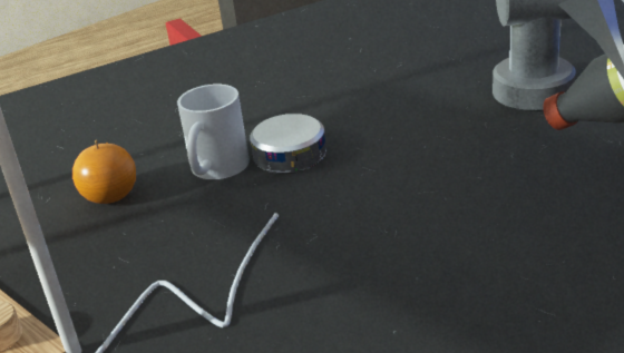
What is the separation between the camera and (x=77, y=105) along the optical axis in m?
1.149

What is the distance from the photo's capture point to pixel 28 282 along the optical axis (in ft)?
2.660

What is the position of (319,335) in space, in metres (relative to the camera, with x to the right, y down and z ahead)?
(0.006, 0.134, 0.706)

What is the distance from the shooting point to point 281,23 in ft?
4.347

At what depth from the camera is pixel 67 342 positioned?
2.305 feet

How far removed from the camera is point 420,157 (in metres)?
0.934

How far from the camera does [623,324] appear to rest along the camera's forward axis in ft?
2.241

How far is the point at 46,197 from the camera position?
0.945 m

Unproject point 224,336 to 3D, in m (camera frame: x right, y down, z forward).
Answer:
(-0.075, 0.138, 0.716)

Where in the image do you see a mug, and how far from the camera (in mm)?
[214,131], 909 mm

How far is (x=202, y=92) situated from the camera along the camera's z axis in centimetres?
95.3
